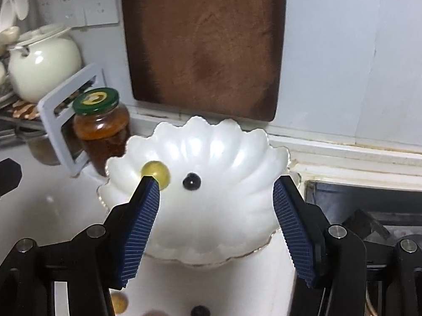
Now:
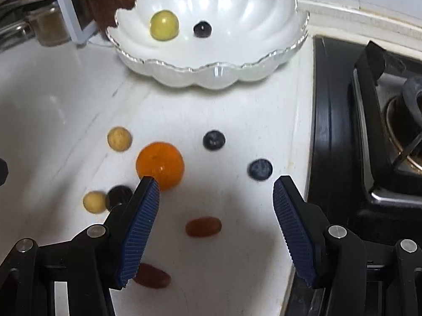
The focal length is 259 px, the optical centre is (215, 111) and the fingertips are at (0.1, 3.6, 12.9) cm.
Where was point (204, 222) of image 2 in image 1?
out of view
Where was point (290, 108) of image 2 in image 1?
[272, 283]
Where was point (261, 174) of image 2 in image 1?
out of view
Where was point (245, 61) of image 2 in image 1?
[233, 226]
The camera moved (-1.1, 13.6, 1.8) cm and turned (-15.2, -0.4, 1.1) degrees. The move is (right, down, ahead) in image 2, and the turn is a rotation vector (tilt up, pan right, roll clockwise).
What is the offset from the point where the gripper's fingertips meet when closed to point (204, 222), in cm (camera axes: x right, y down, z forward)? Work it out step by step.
In image 1: out of view, so can't triangulate
Depth by eye ≈ 19.7 cm
Right of the camera ≈ -0.9 cm
Down from the camera ≈ 9.1 cm
From the fingertips = (right, down, depth) − fingertips = (-0.9, 9.1, 19.7) − (0.1, 3.6, 12.9) = (-1.0, 5.5, 6.8) cm
Between the fingers? no
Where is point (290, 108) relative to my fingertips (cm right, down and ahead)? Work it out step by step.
In image 1: (272, 283)
Lens distortion: too large to triangulate
Depth by eye ≈ 30.1 cm
Right of the camera ≈ 8.9 cm
Down from the camera ≈ -0.3 cm
From the fingertips = (right, down, depth) − fingertips = (8.9, -0.3, 30.1) − (0.1, 3.6, 12.9) = (8.8, -3.9, 17.2) cm
Between the fingers? no
